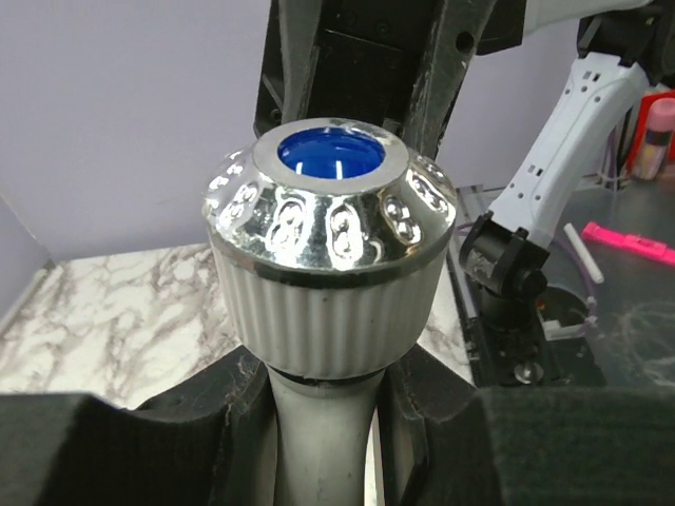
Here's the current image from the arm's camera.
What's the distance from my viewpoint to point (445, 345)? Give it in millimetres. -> Around 564 millimetres.
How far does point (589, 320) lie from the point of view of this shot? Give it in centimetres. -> Around 54.2 centimetres.
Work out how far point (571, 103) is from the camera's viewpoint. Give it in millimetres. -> Around 449 millimetres.
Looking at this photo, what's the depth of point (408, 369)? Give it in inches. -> Around 3.6 inches.
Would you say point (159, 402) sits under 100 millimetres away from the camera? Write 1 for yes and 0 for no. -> 1
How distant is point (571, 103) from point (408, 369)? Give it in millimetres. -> Around 456 millimetres.
